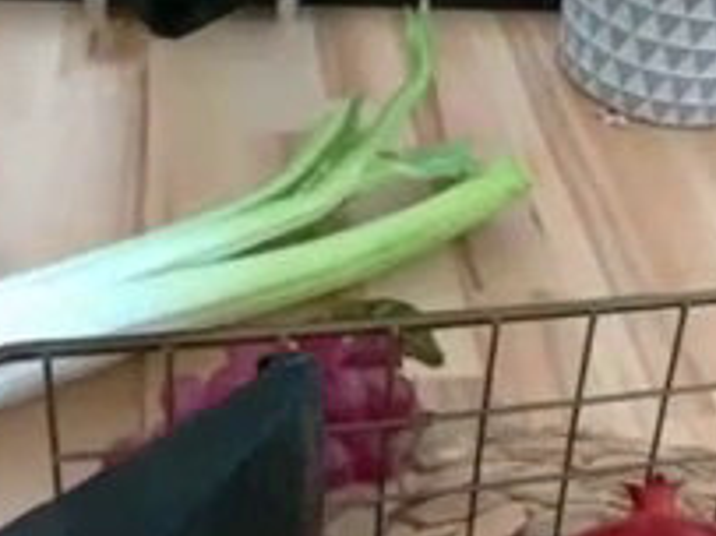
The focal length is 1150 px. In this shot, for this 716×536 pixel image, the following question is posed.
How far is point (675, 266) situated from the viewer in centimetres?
53.5

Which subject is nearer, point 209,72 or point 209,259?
point 209,259

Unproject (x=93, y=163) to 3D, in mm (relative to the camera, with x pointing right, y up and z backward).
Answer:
(-122, 50, -561)

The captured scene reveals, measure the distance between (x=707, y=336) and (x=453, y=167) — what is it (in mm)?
143

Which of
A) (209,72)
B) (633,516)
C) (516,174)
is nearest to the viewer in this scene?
(633,516)

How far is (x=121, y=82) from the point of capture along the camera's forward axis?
24.17 inches

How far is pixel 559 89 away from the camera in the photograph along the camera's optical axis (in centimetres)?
64.3

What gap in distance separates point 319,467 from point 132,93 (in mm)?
525

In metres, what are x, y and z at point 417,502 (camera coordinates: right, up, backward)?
(0.023, -0.083, -0.414)

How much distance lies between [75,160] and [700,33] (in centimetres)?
32.2

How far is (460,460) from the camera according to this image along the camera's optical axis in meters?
0.43

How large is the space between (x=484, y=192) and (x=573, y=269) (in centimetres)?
5.6

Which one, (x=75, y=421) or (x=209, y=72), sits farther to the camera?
(x=209, y=72)

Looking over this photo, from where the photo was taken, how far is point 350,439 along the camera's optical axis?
1.304ft

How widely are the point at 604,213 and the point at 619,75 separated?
0.323ft

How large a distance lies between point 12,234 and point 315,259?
136mm

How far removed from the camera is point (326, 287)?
0.48 meters

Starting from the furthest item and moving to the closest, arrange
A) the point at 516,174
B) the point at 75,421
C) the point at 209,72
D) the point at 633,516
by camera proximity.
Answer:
the point at 209,72 > the point at 516,174 > the point at 75,421 > the point at 633,516

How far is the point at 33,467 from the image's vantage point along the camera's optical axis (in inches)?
16.83

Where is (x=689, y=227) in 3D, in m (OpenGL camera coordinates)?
(0.167, 0.020, -0.557)

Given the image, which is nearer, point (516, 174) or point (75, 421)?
point (75, 421)

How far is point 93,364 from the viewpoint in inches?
17.67

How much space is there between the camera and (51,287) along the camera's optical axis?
1.470 ft
